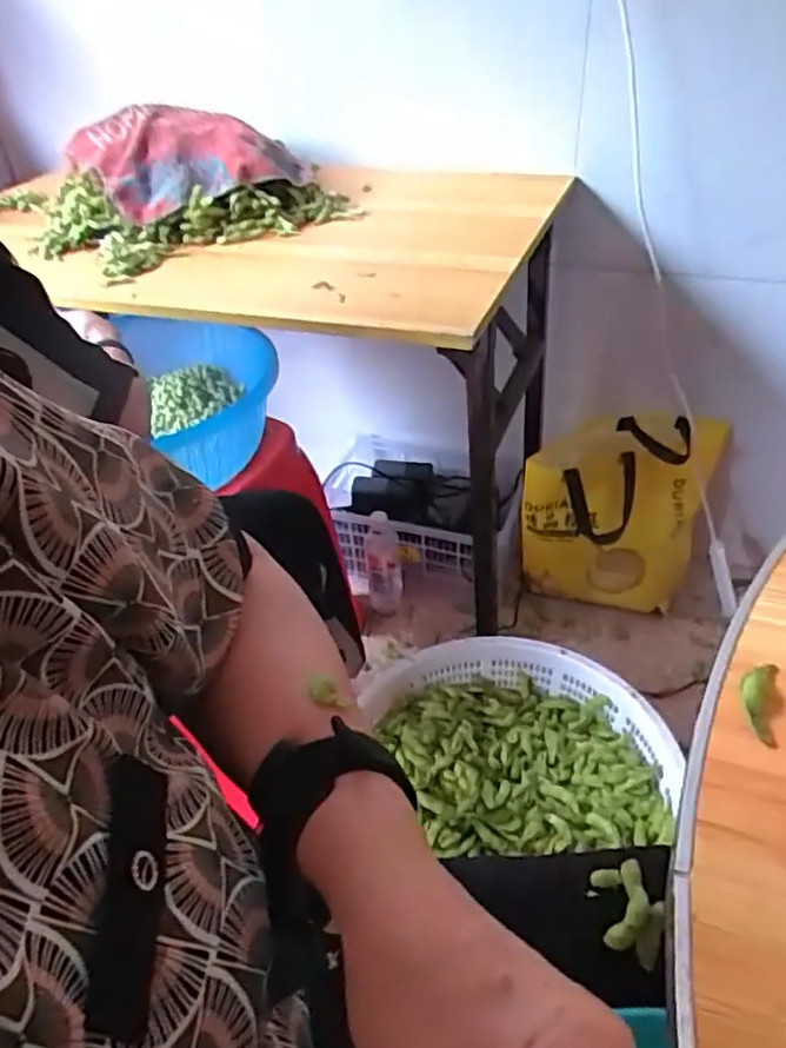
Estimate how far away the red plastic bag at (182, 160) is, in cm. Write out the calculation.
Endpoints: (65, 149), (309, 177)
True span ≈ 34.2 cm
Span in pixels = sqrt((309 - 65)^2 + (177 - 149)^2) = 246 px
Focal length ≈ 720 px
Depth = focal length * true span / span in pixels = 720 * 34.2 / 246 = 100.1 cm
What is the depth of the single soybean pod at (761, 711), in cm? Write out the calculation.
Endpoints: (756, 666), (768, 747)
True span ≈ 4.3 cm
Span in pixels = sqrt((768 - 756)^2 + (747 - 666)^2) = 82 px
Depth = focal length * true span / span in pixels = 720 * 4.3 / 82 = 37.8 cm
